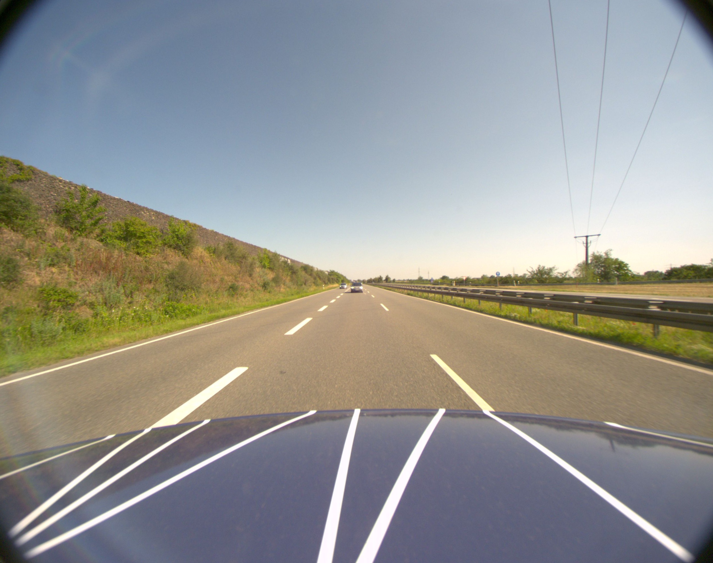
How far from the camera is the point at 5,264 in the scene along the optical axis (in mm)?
8315

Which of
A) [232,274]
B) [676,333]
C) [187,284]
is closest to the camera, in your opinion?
[676,333]

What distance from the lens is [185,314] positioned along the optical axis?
527 inches

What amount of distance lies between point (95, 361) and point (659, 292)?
37.1 metres

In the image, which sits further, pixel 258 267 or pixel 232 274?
pixel 258 267

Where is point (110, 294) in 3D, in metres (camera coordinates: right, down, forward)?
(-10.57, 0.43, 10.68)

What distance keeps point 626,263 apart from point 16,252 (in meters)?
81.5

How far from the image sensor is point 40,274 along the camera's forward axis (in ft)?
30.8

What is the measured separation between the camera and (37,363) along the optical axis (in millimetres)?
5820

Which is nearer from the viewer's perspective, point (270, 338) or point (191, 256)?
point (270, 338)

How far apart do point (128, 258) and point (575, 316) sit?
2028 centimetres

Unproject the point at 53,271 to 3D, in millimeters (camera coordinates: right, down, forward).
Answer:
(-12163, -526, 10008)

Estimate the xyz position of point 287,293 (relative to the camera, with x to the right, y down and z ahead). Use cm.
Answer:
(-917, 117, 3239)

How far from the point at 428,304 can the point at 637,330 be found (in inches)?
407

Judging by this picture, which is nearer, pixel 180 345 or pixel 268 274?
pixel 180 345

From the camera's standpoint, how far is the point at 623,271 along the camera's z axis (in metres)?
52.4

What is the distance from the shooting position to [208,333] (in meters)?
9.01

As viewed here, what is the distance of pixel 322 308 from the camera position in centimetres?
1604

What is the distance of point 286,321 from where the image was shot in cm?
1119

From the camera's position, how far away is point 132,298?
1219 cm

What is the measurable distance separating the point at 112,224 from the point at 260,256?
1865cm

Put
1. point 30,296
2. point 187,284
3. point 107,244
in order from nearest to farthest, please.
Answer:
point 30,296 < point 107,244 < point 187,284

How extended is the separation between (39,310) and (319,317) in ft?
31.8
